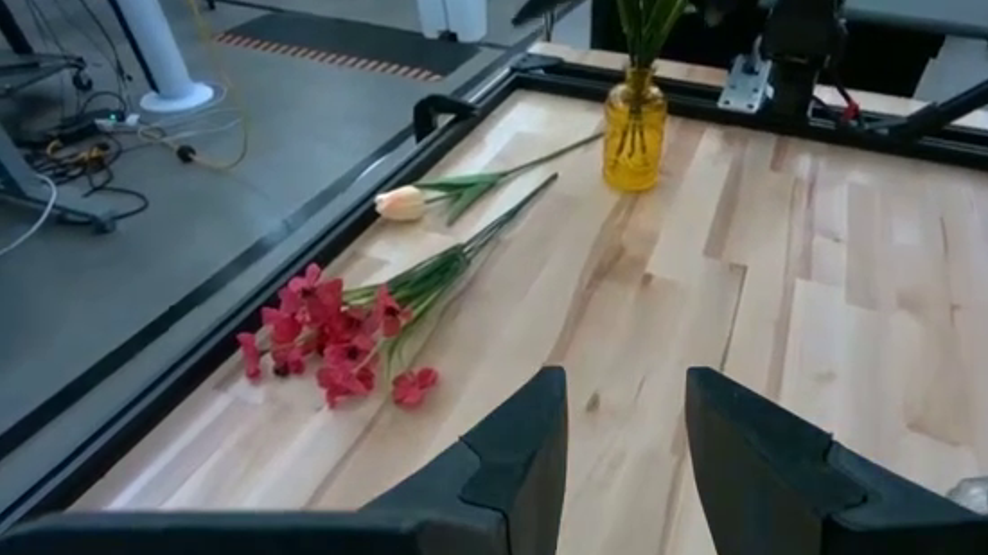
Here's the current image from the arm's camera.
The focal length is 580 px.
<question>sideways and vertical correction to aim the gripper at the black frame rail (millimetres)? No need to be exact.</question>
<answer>left: 327 mm and down: 173 mm</answer>
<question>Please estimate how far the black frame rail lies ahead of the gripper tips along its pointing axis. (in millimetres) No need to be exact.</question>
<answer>roughly 188 mm</answer>
